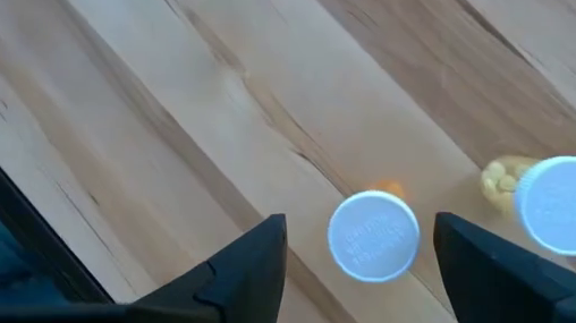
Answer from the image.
is the yellow bottle at [501, 175] left of the jaws
No.
What is the Euclidean distance from the gripper fingertips to the white cap at [373, 232]? Measure in cm. Reply in plain English.
0.4 cm away.
How far is the yellow bottle at [501, 175] from me, looking through this camera? Measure in cm. Reply in plain English.
About 15.4 cm.
